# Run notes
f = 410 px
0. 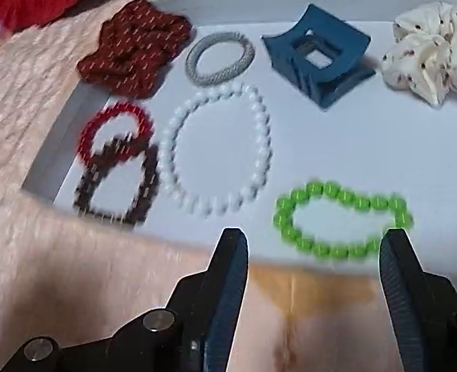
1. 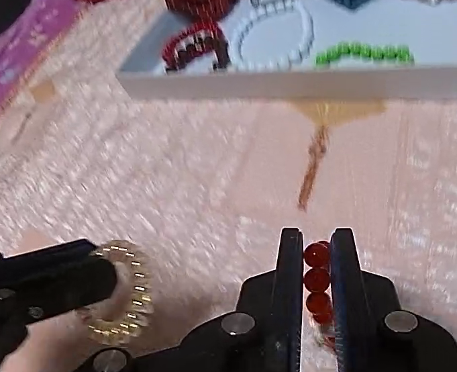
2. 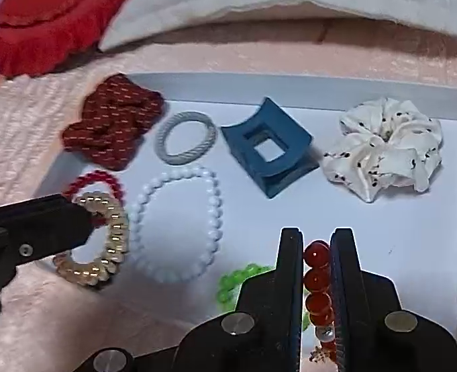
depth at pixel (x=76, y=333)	279 mm.
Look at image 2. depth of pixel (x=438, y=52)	337 mm.
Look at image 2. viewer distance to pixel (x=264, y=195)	305 mm.
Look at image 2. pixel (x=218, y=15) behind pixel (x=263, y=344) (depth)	315 mm.
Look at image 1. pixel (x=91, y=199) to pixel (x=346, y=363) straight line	277 mm.
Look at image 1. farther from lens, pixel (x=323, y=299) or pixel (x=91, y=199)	Pixel (x=91, y=199).
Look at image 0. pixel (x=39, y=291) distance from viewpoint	260 mm.
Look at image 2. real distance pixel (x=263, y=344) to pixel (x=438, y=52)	356 mm.
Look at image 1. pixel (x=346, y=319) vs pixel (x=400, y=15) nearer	Pixel (x=346, y=319).
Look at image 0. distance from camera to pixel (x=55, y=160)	299 mm.
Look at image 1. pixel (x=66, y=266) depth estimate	151 mm.
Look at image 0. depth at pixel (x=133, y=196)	272 mm.
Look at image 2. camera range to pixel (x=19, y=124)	466 mm.
